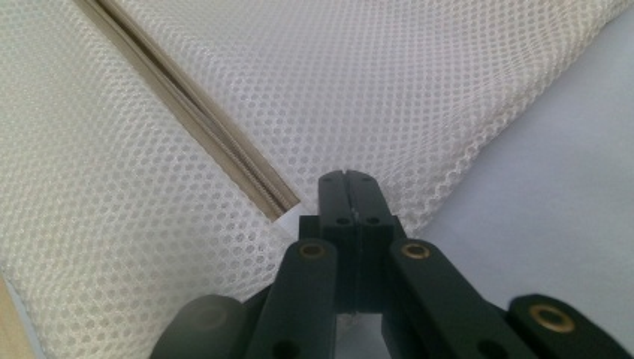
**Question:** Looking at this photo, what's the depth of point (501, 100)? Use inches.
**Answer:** about 4.3 inches

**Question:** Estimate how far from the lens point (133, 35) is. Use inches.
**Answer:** about 6.3 inches

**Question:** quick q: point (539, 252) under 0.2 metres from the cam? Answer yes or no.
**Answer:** yes

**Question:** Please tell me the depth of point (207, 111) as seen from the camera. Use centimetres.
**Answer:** about 12.1 centimetres

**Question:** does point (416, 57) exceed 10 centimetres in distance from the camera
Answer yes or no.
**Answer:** yes

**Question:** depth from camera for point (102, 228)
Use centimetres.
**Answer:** about 9.5 centimetres

